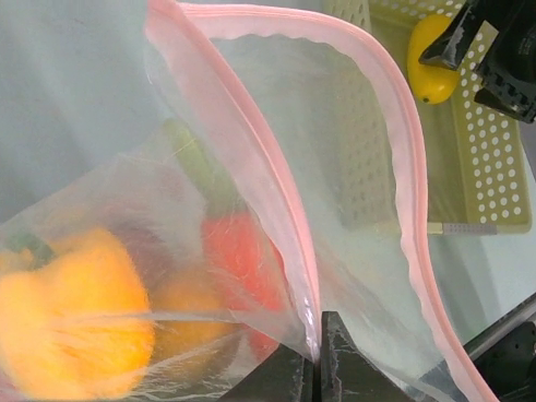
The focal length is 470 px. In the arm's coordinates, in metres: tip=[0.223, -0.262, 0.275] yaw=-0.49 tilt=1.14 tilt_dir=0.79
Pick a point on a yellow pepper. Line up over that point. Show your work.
Yellow pepper: pixel (62, 333)
Going straight down, the gripper lands at: (177, 339)
Offset right in the picture ≈ -0.064 m
Offset up in the picture ≈ 0.002 m
Picture right, in the arm's axes = (cos(yaw), sin(yaw)) = (cos(-0.49), sin(-0.49)) = (0.882, -0.471)
Picture up, in the arm's axes = (-sin(yaw), cos(yaw)) = (0.471, 0.882)
Move = offset right × picture right + offset up × picture up = -0.064 × (0.882, -0.471) + 0.002 × (0.471, 0.882) = (-0.056, 0.032) m
Goal = tip + move = (0.223, -0.262) + (-0.056, 0.032) = (0.167, -0.230) m
Distance to move = √((-0.056)² + 0.032²) = 0.064 m
Lined up to begin with (within 0.02 m)? 0.064 ≥ 0.02, so no
